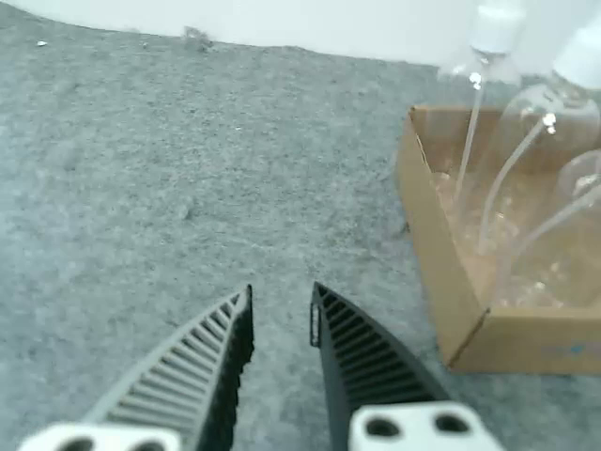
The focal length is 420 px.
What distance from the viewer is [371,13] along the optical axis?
421 millimetres

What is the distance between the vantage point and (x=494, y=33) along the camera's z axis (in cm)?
23.1

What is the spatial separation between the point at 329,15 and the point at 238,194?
0.800 ft

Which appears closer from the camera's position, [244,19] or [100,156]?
[100,156]

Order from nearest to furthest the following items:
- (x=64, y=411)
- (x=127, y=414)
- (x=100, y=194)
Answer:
(x=127, y=414) → (x=64, y=411) → (x=100, y=194)

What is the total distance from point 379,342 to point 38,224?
0.242 meters

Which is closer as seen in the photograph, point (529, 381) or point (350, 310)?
point (350, 310)

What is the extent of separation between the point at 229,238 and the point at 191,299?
1.94 inches

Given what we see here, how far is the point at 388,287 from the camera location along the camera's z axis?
9.38 inches

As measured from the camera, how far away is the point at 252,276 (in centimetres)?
24.0

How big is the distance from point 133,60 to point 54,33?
0.340 feet

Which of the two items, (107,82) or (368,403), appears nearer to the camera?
(368,403)

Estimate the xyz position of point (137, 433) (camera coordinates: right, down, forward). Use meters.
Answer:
(-0.028, 0.035, 0.073)

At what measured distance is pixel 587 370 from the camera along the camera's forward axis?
19.9 centimetres

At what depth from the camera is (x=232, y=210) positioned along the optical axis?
0.903ft

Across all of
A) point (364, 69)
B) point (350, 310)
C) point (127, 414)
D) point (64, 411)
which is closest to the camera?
point (127, 414)

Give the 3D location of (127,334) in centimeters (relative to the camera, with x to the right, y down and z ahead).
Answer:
(-8.6, 5.2, 21.3)

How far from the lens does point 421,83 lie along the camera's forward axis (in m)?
0.392

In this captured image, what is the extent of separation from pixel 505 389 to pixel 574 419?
3.0cm

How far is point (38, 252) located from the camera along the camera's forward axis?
0.815 ft

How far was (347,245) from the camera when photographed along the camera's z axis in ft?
0.842

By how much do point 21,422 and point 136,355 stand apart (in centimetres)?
5.3

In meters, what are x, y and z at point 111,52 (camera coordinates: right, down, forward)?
(-0.176, -0.168, 0.400)
